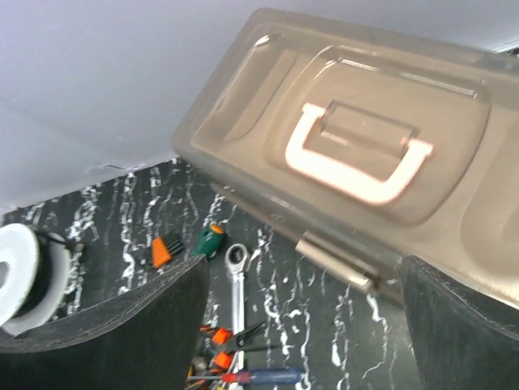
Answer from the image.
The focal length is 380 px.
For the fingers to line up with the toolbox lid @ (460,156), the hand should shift 11.5 centimeters right.
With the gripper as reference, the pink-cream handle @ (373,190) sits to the right.
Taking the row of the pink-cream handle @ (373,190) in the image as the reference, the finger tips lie below it.
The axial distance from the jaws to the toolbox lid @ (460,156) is 12.6 centimeters.
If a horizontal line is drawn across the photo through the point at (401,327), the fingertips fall above it.
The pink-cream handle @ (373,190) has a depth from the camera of 28.8 centimeters.
